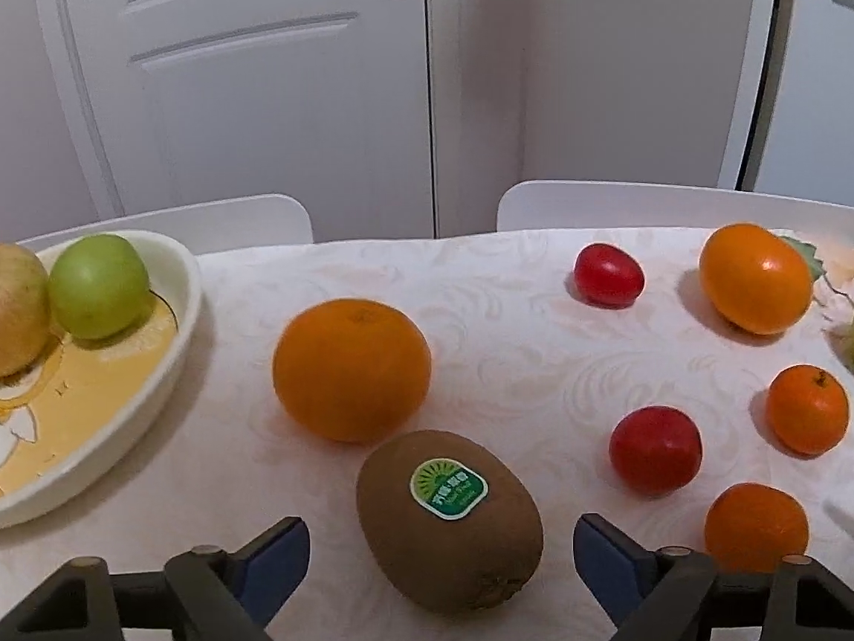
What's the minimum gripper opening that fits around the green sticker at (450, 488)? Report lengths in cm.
2.0 cm.
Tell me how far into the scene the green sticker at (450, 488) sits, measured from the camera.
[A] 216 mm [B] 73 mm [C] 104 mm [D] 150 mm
[D]
